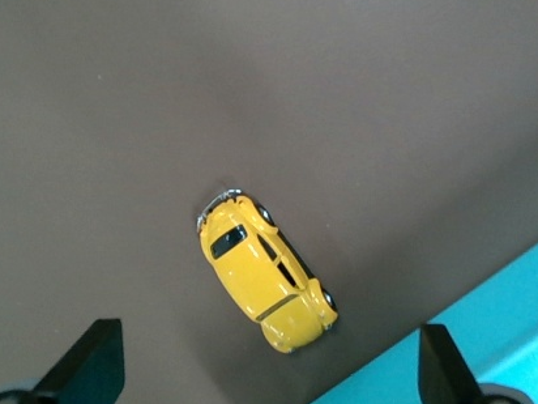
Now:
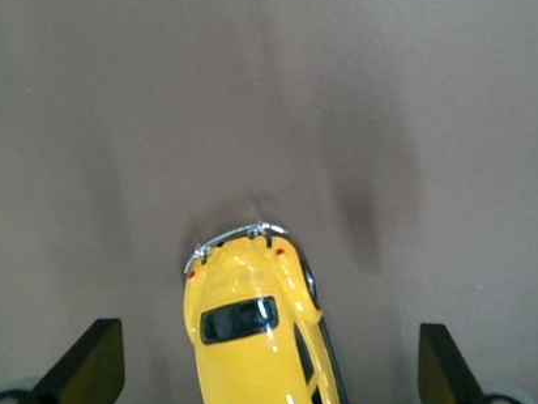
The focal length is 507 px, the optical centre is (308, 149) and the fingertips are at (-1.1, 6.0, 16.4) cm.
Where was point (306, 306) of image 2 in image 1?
[264, 226]
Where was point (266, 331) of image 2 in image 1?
[242, 241]
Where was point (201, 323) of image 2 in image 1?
[211, 251]
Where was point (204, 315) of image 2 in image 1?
[211, 246]
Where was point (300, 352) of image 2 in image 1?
[265, 247]
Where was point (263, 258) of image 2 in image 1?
[233, 208]
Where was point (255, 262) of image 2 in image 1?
[229, 211]
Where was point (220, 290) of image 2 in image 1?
[215, 232]
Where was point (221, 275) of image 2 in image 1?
[214, 224]
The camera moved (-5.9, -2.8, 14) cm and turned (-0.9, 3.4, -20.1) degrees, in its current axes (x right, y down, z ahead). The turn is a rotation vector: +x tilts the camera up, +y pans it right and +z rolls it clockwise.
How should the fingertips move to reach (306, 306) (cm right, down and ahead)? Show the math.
Match in image 1: (264, 226)
Lens distortion: small
Corrected for the turn = (264, 226) rotated by (0.9, -3.4, 20.1) degrees = (212, 193)
Shift in y = 193 - 306 = -113 px
Pixels from centre = 193 - 149 = 44 px
Depth = (focal length * move down - pixels from centre * move ahead) / shift = (507 * (-2.8) - 44 * 14) / (-113) = (-1419.6 - 616) / (-113) = -2035.6 / (-113) = 18.0 cm
Right of the camera = (x - centre x) * depth / focal length = (306 - 308) * 18.0 / 507 = -0.1 cm
Down from the camera = (y - centre y) * depth / focal length = (306 - 149) * 18.0 / 507 = 5.6 cm
From the fingertips = (right, down, depth) - fingertips = (-0.1, 5.6, 18.0) - (-1.1, 6.0, 16.4) = (1.0, -0.4, 1.6) cm
Between the fingers? no
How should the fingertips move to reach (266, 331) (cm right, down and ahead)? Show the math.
Match in image 1: (242, 241)
Lens distortion: small
Corrected for the turn = (242, 241) rotated by (0.9, -3.4, 20.1) degrees = (185, 200)
Shift in y = 200 - 331 = -131 px
Pixels from centre = 200 - 149 = 51 px
Depth = (focal length * move down - pixels from centre * move ahead) / shift = (507 * (-2.8) - 51 * 14) / (-131) = (-1419.6 - 714) / (-131) = -2133.6 / (-131) = 16.3 cm
Right of the camera = (x - centre x) * depth / focal length = (266 - 308) * 16.3 / 507 = -1.4 cm
Down from the camera = (y - centre y) * depth / focal length = (331 - 149) * 16.3 / 507 = 5.9 cm
From the fingertips = (right, down, depth) - fingertips = (-1.4, 5.9, 16.3) - (-1.1, 6.0, 16.4) = (-0.3, -0.1, -0.1) cm
Between the fingers? yes
